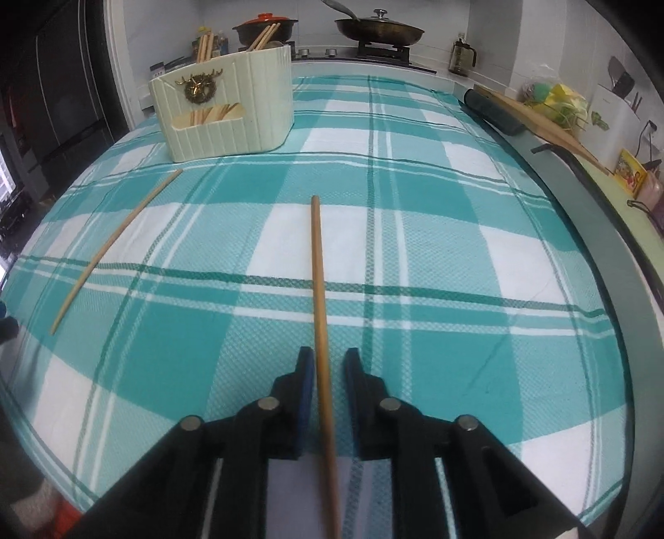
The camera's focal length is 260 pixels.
1. Quick check: how far is the spot at pixel <470, 241> from the spot at pixel <407, 293> (centimeters)? Leave out the unit.
8.2
2. Range to the spot at pixel <234, 266> (centimeters)? Leave out the unit.
16.3
3. I'd like the distance from the camera to the spot at pixel <407, 293>. Use centimeters. Leave out the unit.
15.2
4. The spot at pixel <401, 102>: more than 20 cm from the lens or not? Return a boolean.
True
5. From where this photo was taken, how far away is the spot at pixel <472, 117> (centimeters)? Leave out the unit.
41.1
6. Distance of the spot at pixel <236, 216> from the lens (centimeters)? Leave out the unit.
19.3
7. Tell me how far into the scene the spot at pixel <470, 241> sits, measured from the camera. Use centimeters. Leave out the unit.
17.9
